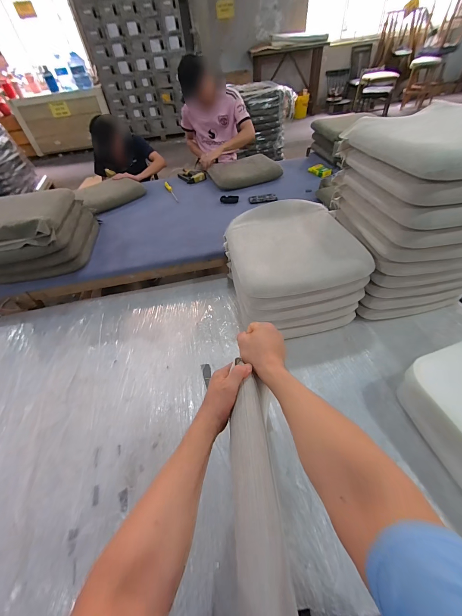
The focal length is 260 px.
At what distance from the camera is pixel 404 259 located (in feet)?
2.689

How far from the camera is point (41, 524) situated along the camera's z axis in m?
0.707

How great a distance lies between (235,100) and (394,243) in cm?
163.9

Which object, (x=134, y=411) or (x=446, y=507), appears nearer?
(x=446, y=507)

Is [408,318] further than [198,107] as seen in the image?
No

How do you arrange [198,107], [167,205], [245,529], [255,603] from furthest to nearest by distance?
1. [198,107]
2. [167,205]
3. [245,529]
4. [255,603]

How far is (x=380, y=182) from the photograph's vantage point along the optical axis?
0.779 m

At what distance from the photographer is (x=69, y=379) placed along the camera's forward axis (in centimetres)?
99.7

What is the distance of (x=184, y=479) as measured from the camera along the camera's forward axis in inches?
14.64

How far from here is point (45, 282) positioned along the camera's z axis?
1.272 meters

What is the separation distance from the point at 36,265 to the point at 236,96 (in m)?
1.661

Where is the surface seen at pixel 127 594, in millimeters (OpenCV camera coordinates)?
(-109, 301, 273)

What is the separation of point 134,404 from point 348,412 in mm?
719

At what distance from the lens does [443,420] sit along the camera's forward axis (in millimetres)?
665

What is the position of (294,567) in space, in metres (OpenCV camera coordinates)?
(0.148, 0.608, 0.610)

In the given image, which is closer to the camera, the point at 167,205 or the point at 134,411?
the point at 134,411

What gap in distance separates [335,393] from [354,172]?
2.505 ft

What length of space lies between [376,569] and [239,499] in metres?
0.180

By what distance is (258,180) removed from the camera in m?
1.649

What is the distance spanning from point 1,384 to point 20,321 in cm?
35.3

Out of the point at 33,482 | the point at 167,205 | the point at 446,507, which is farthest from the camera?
the point at 167,205

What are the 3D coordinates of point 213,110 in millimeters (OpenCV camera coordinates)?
(-127, -1402, 1854)

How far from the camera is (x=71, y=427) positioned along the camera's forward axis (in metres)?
0.870
